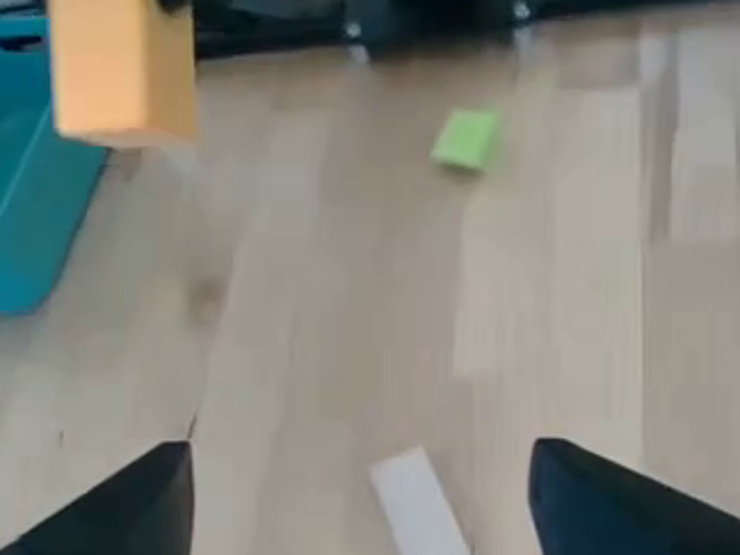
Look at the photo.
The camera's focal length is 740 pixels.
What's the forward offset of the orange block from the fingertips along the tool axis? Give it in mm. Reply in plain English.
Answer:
In the pointing direction, the distance still to close between the jaws and the orange block is 127 millimetres.
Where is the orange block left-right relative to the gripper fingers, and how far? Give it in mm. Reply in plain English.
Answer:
Measured sideways from the fingers, the position of the orange block is 62 millimetres to the left.
